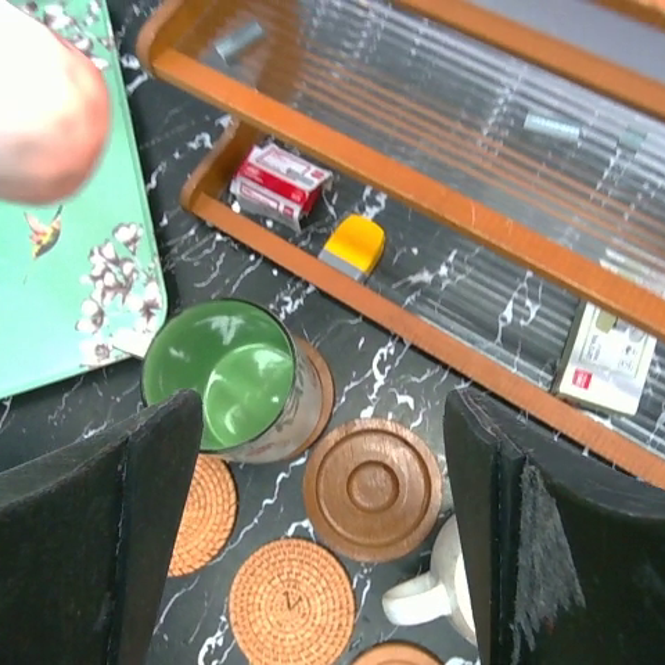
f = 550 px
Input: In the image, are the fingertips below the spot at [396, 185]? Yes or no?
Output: Yes.
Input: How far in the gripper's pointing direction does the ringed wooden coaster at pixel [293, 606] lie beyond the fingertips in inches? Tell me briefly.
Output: Looks like 0.9 inches.
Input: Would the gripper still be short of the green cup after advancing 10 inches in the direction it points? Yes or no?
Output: No
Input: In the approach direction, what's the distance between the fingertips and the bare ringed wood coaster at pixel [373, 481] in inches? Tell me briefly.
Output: 4.1 inches more.
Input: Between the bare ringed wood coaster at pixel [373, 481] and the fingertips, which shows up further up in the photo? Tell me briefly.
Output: The fingertips are further up in the photo.
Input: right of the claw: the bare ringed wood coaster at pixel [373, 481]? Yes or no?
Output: Yes
